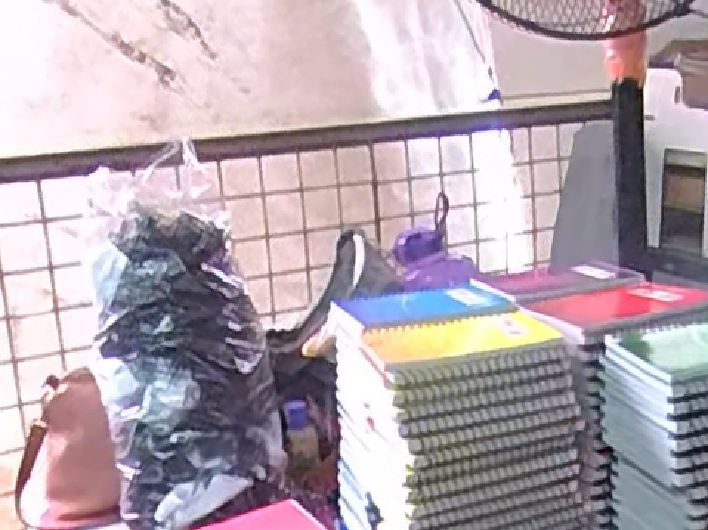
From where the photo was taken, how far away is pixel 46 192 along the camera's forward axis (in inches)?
41.87

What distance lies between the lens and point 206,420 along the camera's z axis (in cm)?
88.7

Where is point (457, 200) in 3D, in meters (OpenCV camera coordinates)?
(0.157, -0.099, 1.380)

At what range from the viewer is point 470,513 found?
626mm

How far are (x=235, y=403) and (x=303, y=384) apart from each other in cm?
19.7

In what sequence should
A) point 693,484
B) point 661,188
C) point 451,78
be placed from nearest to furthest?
point 693,484
point 661,188
point 451,78

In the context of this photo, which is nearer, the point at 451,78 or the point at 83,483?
the point at 83,483

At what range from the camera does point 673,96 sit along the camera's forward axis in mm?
1302

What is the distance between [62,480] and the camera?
1.029 meters

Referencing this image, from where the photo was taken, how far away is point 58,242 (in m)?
1.071

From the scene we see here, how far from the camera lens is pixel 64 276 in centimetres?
108.7

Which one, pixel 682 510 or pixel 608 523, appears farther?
pixel 608 523

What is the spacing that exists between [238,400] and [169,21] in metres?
1.052

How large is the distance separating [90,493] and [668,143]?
3.032 feet

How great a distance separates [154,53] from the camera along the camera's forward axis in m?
1.735

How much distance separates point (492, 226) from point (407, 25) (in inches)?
29.65

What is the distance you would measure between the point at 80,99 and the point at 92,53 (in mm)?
90

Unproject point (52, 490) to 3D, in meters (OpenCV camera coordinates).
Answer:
(-0.335, 0.252, 1.035)

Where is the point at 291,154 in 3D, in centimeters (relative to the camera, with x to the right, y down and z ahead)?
(-8.1, -14.5, 119.4)

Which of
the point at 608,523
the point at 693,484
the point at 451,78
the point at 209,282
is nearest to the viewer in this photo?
the point at 693,484

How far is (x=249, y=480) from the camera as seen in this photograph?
2.948 ft

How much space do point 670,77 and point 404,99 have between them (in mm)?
773

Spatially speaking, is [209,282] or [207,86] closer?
[209,282]
